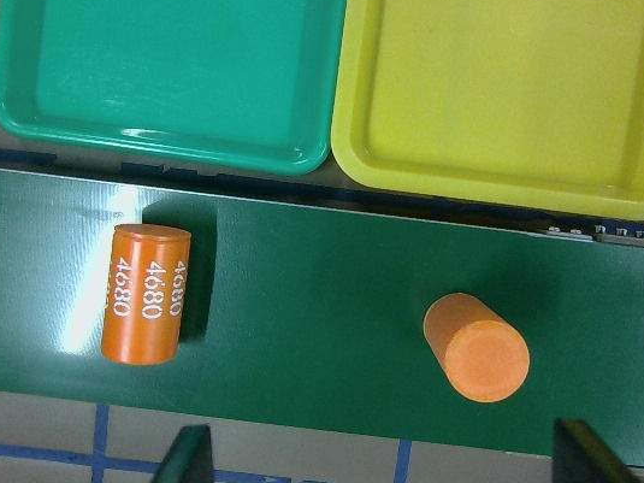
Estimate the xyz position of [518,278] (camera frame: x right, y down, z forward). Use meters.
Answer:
(0.132, 0.025, 0.371)

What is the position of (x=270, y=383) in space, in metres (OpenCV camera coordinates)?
(-0.035, 0.098, 0.386)

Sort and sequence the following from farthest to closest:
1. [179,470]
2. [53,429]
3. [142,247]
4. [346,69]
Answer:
[53,429], [346,69], [142,247], [179,470]

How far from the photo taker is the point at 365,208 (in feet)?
1.399

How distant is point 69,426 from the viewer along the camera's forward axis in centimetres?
46.2

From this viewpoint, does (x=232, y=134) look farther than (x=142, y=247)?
Yes

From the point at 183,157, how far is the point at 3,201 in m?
0.122

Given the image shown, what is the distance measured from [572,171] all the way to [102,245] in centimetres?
34.9

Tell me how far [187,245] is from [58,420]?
21.4 centimetres

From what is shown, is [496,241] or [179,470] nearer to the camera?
[179,470]

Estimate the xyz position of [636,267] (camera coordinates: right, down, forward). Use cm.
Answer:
(21.1, 1.8, 36.6)

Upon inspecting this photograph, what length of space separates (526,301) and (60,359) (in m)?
0.321

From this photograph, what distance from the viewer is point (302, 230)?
0.374m

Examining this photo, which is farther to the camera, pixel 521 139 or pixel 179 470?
pixel 521 139

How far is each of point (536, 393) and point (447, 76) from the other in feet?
0.786

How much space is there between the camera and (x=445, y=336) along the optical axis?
320 mm

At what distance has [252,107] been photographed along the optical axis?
0.428 metres

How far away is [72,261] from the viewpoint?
0.384 metres

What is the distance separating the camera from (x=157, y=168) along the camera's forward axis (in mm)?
438

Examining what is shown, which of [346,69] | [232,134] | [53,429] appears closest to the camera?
[346,69]

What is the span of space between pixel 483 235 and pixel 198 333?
20.4cm

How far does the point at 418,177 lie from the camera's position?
402mm

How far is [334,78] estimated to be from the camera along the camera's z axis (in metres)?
0.405
